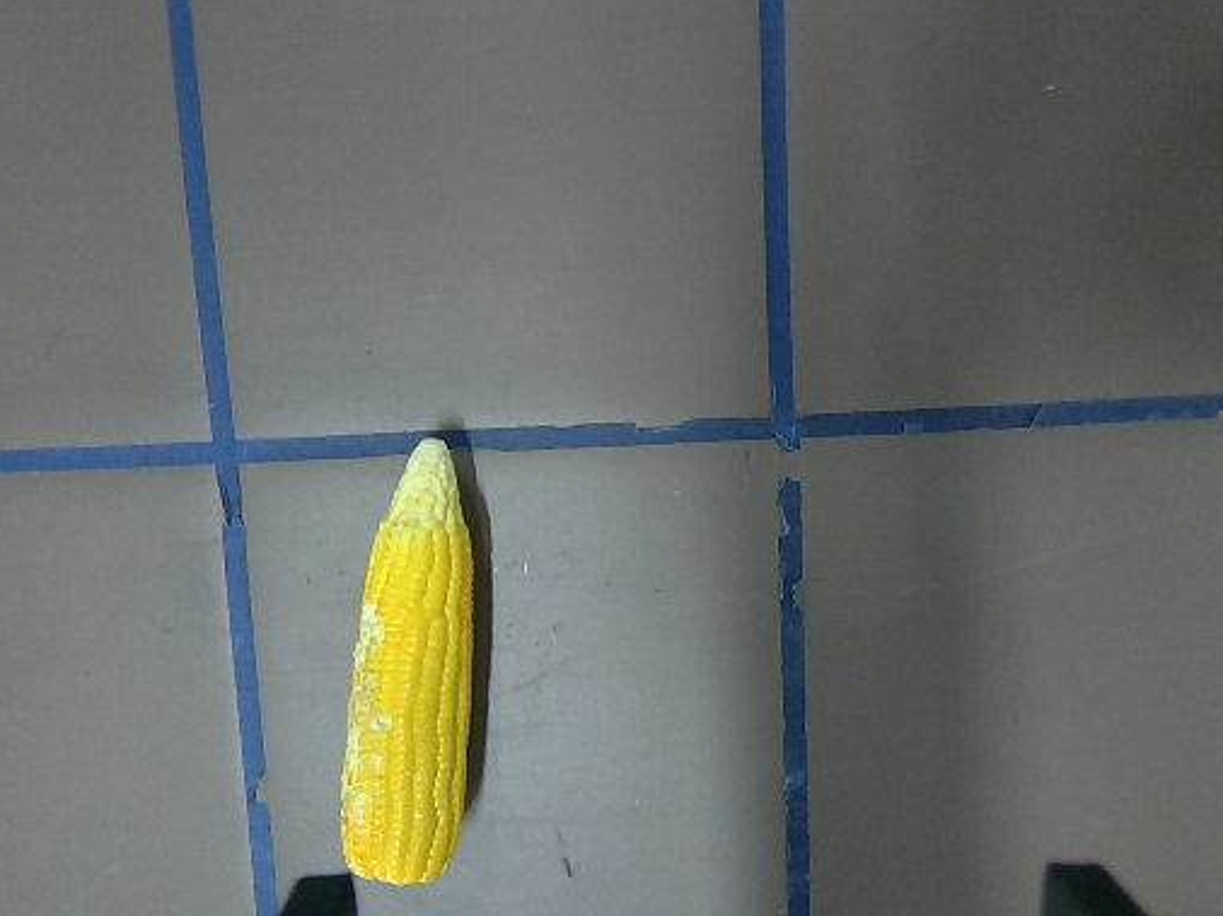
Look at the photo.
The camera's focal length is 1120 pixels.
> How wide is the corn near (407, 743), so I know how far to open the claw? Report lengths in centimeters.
4.6cm
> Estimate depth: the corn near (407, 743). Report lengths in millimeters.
446mm
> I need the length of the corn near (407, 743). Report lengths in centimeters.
18.0cm
